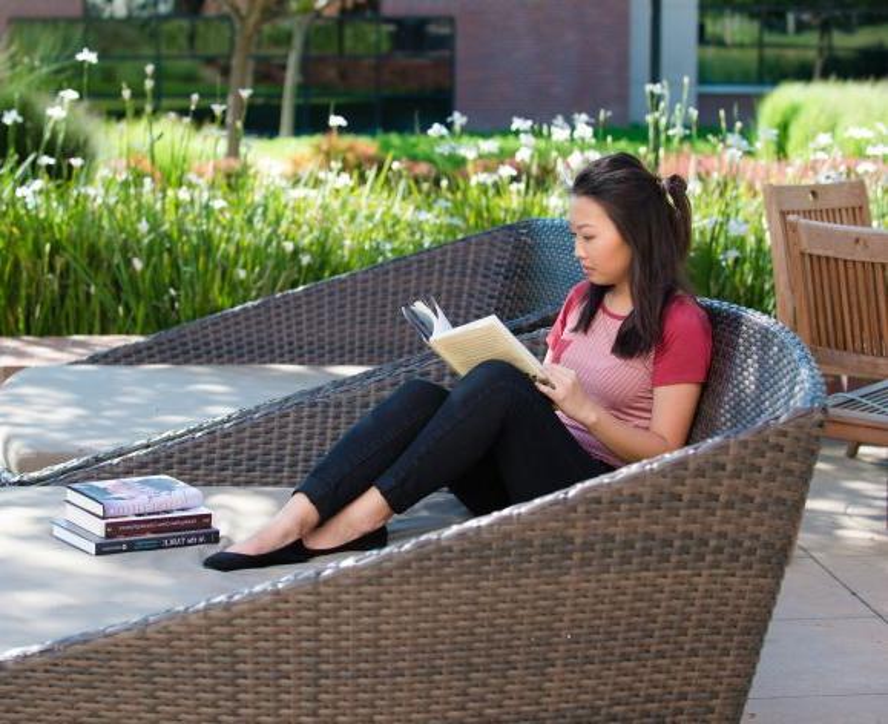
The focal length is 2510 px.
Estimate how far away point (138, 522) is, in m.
5.00
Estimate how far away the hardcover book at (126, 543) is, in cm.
499.7
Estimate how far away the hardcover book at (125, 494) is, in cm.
506.2
